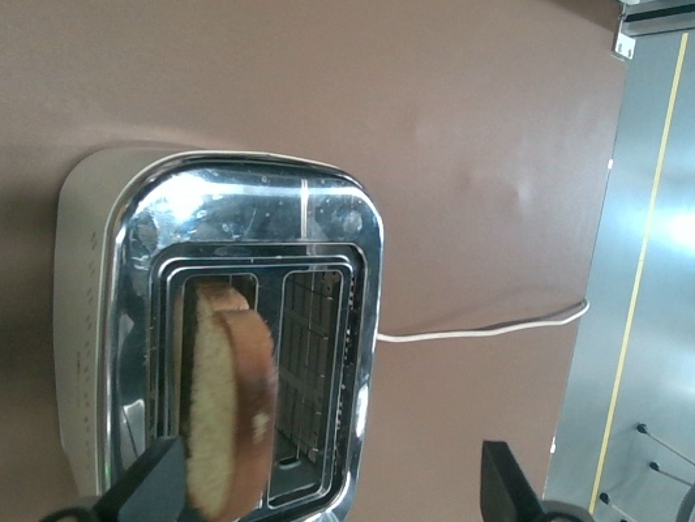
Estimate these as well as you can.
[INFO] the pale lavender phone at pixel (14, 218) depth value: no pale lavender phone in view
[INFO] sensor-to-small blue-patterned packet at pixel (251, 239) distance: no small blue-patterned packet in this image
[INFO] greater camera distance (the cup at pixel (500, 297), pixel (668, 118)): cup not visible
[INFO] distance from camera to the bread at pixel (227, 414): 22.1 centimeters
